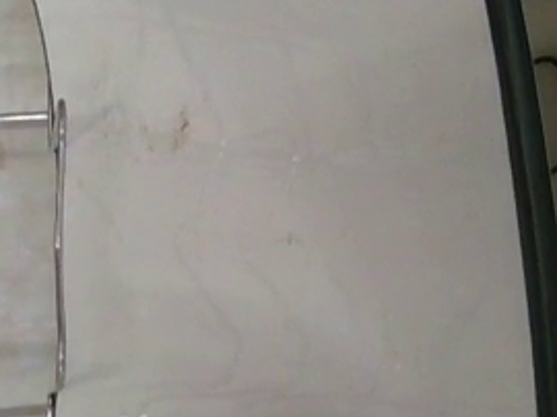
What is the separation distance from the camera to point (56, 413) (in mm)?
292

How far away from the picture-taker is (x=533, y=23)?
0.456 feet

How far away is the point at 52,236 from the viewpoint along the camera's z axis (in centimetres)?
31.2

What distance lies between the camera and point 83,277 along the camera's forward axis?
29.1cm

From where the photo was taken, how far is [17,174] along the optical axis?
317mm

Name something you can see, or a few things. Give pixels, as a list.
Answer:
- plain-backed plate (293, 261)
